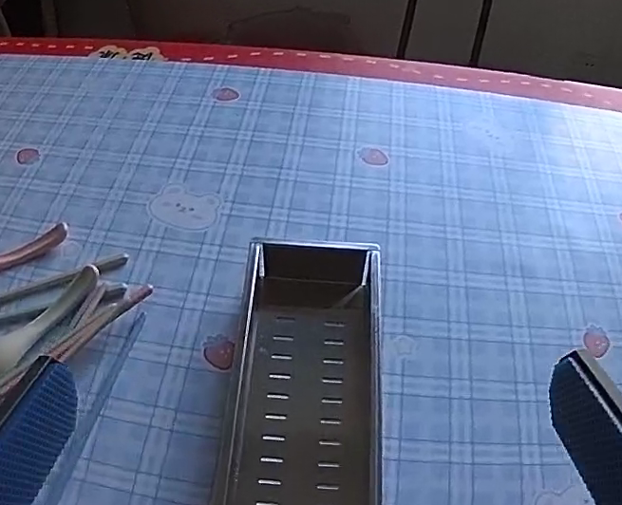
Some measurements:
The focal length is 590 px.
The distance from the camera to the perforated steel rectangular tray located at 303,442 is 38.0 cm.
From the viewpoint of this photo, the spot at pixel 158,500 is 34.9 cm away.
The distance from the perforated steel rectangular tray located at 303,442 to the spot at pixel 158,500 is 10.4 cm.
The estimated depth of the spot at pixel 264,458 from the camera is 37.1 cm.
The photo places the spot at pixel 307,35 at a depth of 132.0 cm.
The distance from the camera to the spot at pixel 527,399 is 40.3 cm.
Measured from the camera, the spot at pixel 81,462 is 35.9 cm away.
